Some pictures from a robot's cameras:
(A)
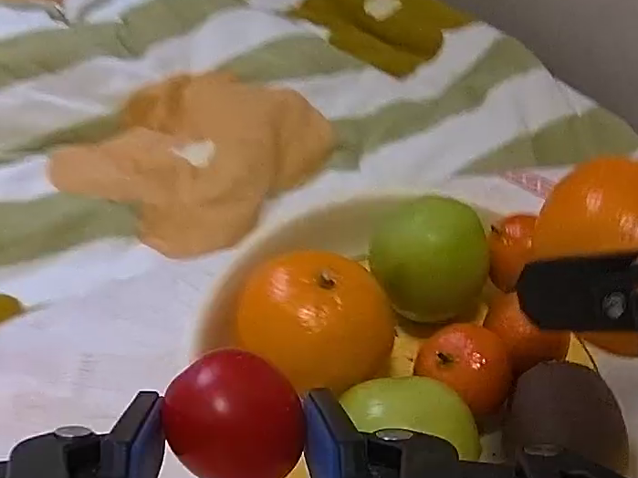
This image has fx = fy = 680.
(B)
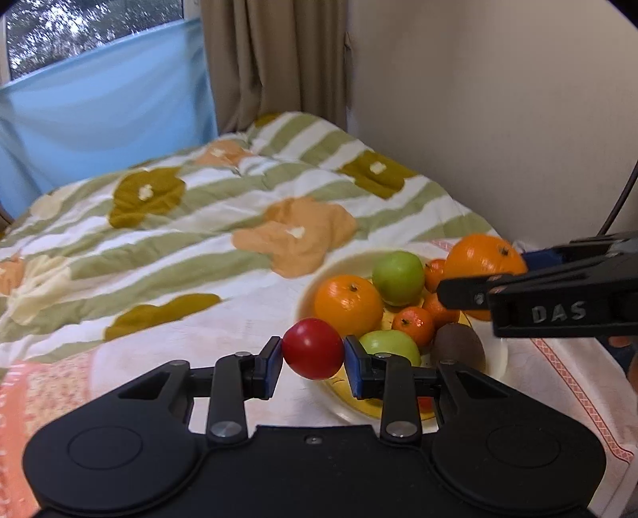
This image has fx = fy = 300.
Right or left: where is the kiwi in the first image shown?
right
